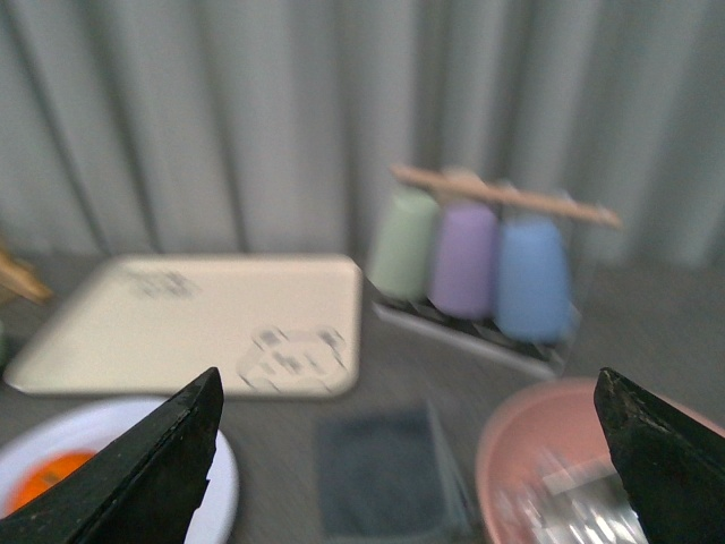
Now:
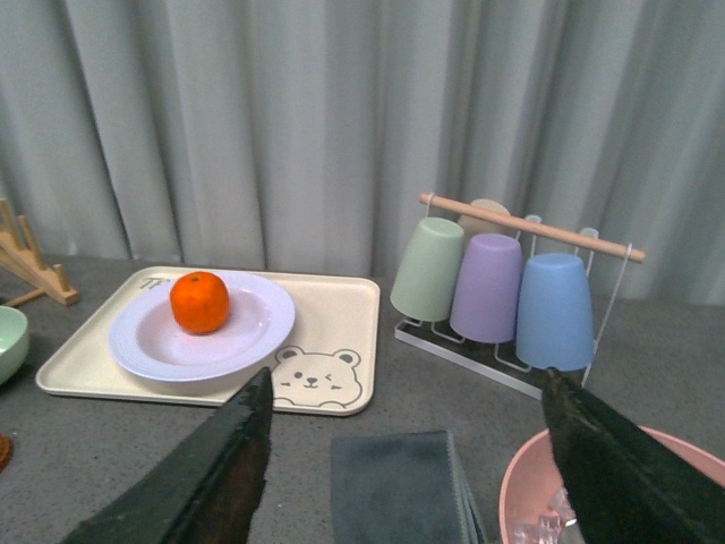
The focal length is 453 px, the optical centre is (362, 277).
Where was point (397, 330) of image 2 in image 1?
[378, 306]
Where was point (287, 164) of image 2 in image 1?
[256, 146]
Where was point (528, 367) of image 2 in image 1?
[509, 338]
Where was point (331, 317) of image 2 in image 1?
[311, 299]
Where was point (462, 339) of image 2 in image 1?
[442, 311]
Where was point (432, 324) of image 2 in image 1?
[411, 298]
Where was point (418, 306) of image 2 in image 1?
[397, 282]
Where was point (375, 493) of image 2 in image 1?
[360, 472]
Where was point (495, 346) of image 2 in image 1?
[474, 317]
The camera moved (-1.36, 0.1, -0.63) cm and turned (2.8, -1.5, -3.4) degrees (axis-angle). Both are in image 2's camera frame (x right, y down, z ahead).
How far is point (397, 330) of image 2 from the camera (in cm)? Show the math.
In image 1: (378, 306)
Lens distortion: small
Without the rotation = (378, 306) rotated by (-2.8, 1.5, 3.4) degrees = (388, 330)
Parallax in x = 388 - 397 = -9 px, too small to triangulate
Estimated depth: about 60.3 cm
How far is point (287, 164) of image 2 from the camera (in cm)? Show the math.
In image 1: (256, 146)
Lens distortion: small
Without the rotation = (256, 146) rotated by (-2.8, 1.5, 3.4) degrees = (277, 165)
Parallax in x = 277 - 287 = -10 px
Pixels from centre = 277 - 362 = -85 px
Depth = (focal length * move right - pixels from centre * move ahead) / parallax = (453 * (-1.36) - (-85) * (-0.63)) / (-10) = (-616.08 - 53.55) / (-10) = -669.63 / (-10) = 67.0 cm
